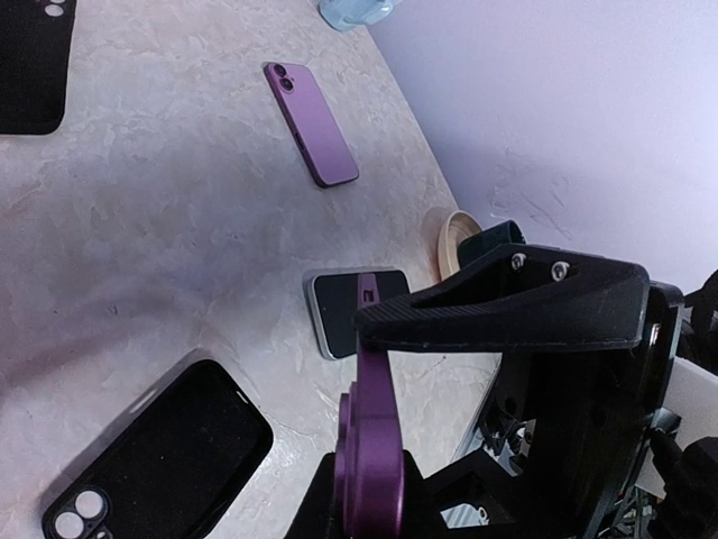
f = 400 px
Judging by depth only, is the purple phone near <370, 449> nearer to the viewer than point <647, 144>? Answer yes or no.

Yes

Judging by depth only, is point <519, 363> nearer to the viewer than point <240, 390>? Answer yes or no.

Yes

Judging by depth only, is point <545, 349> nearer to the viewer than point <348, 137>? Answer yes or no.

Yes

